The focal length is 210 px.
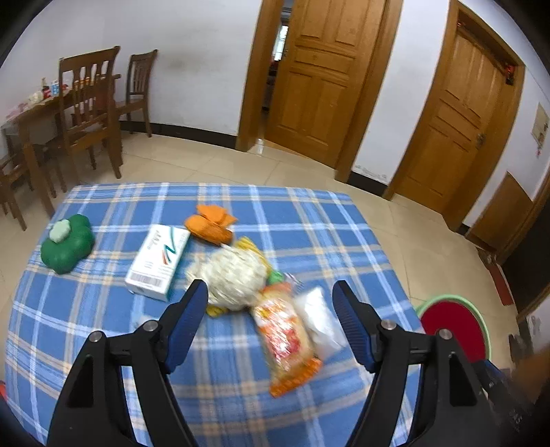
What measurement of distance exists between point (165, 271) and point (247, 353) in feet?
0.375

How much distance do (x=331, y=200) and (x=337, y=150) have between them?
1550mm

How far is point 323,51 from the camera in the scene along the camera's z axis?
4.185ft

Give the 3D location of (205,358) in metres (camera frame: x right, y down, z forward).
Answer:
(-0.060, 0.118, 0.158)

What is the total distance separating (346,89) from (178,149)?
4.953ft

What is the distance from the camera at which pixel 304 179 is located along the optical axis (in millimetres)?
1587

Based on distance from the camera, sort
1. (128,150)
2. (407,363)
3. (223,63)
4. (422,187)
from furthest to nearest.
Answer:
(422,187)
(128,150)
(223,63)
(407,363)

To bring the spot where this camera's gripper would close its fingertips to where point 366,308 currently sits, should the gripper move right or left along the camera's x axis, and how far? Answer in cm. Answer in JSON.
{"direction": "right", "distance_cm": 4.3}

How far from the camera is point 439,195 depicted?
165.4 centimetres

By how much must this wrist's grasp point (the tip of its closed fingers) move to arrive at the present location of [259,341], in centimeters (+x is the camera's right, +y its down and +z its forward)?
(-1.2, 7.4, 5.0)

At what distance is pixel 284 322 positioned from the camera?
17.5 cm

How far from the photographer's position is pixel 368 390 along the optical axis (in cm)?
14.9

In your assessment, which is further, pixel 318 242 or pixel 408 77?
pixel 408 77

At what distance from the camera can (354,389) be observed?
0.150 m

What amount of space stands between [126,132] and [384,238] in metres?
2.702

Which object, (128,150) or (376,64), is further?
(128,150)

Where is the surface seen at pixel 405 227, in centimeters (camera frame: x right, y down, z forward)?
(102.9, 0.0, 140.8)

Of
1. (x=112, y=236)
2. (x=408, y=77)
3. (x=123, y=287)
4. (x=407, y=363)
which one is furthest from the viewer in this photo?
(x=408, y=77)

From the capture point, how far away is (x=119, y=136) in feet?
4.105

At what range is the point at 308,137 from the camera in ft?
5.893

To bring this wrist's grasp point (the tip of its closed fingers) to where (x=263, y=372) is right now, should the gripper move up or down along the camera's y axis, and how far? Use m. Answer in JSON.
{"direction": "down", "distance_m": 0.095}

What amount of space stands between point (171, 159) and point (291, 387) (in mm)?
1724

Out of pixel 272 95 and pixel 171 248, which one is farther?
pixel 272 95

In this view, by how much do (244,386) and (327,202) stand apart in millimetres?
319

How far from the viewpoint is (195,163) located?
1.492 m

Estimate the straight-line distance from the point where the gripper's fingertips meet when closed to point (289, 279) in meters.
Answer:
0.094

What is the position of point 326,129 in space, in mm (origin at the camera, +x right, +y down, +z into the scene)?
(477, -858, 1679)
